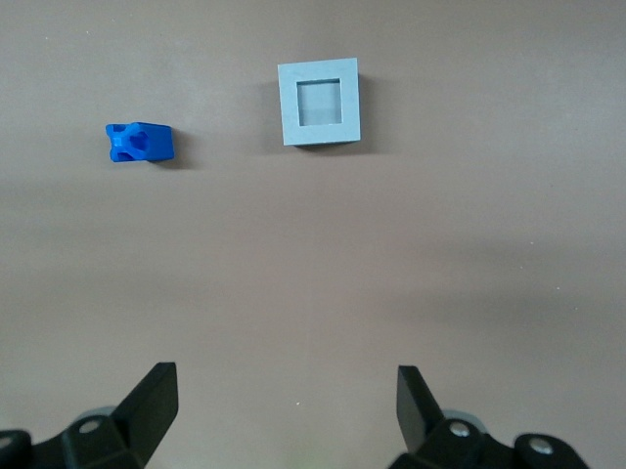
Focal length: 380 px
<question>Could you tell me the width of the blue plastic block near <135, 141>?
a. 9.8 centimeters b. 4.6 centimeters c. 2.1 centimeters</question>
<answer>b</answer>
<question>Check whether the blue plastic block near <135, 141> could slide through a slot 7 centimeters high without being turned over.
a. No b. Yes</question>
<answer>a</answer>
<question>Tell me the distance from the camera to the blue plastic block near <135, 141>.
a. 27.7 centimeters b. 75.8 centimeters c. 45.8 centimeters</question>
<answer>c</answer>
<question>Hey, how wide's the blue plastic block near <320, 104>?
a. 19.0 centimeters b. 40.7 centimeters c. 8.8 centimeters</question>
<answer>c</answer>
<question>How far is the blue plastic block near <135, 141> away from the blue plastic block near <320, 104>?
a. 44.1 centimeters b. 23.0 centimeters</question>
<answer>b</answer>
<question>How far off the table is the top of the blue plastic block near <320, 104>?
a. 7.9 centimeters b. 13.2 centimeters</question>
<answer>a</answer>
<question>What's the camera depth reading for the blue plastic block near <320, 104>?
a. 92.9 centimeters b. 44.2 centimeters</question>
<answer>b</answer>
